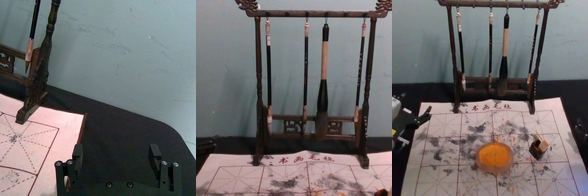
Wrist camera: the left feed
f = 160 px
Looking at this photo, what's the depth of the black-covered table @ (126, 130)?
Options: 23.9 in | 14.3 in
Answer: 14.3 in
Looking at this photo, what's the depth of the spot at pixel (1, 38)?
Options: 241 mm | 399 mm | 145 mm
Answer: 399 mm
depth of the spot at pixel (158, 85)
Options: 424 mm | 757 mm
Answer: 424 mm
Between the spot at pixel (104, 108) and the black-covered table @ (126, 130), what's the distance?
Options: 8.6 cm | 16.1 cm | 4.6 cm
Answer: 8.6 cm
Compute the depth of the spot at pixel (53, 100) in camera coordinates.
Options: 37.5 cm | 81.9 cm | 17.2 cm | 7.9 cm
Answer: 37.5 cm
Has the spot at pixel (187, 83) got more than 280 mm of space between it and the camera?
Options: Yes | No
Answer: Yes
